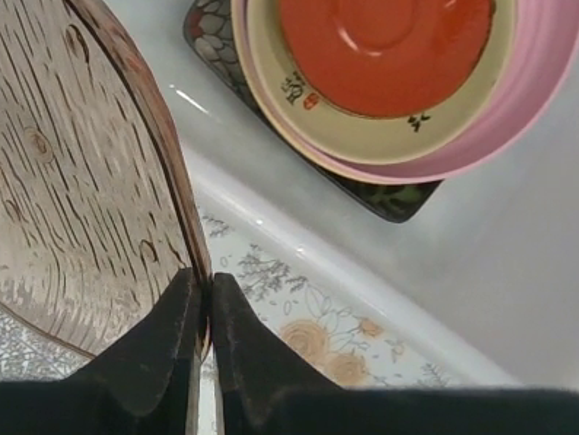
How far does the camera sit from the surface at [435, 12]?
318 millimeters
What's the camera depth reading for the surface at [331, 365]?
417 millimeters
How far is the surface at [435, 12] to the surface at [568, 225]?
162 millimeters
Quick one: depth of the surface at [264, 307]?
392 millimeters
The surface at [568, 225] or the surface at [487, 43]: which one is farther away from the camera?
the surface at [568, 225]
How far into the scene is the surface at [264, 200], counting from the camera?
251 millimeters
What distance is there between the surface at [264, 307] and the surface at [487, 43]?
211 millimeters
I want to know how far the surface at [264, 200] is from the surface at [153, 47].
145 millimeters
